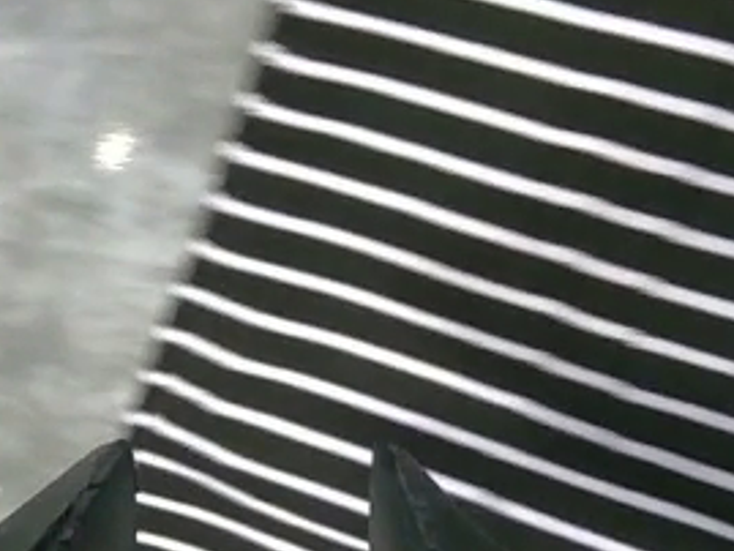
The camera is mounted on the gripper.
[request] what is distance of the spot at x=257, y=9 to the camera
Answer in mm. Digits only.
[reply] 196
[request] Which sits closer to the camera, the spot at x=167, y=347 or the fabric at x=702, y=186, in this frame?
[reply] fabric at x=702, y=186
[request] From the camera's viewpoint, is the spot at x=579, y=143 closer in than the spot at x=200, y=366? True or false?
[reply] True
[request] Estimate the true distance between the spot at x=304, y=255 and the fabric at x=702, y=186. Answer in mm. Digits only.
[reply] 72
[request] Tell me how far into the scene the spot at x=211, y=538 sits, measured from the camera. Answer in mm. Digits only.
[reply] 226
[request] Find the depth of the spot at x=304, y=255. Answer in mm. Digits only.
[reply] 204
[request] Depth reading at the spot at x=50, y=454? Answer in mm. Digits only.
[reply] 234
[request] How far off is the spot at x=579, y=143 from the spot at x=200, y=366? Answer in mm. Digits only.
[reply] 87
